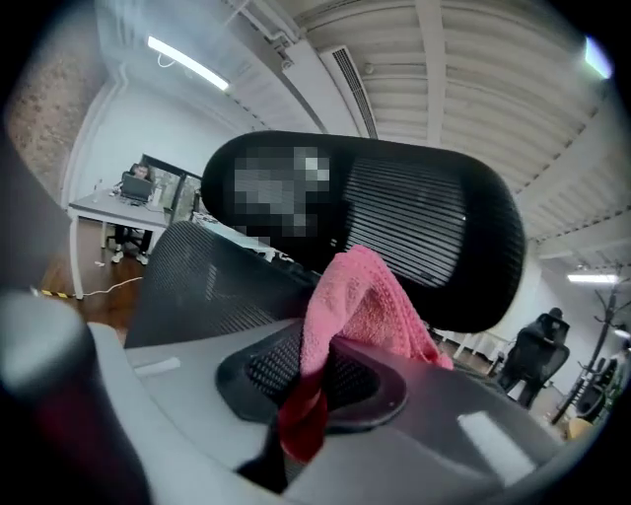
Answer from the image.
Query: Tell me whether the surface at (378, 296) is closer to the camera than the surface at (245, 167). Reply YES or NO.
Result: YES
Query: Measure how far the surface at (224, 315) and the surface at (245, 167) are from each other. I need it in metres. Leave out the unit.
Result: 0.168
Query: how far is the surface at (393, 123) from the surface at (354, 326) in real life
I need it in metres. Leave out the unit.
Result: 2.523
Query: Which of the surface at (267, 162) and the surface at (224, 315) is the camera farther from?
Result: surface at (267, 162)
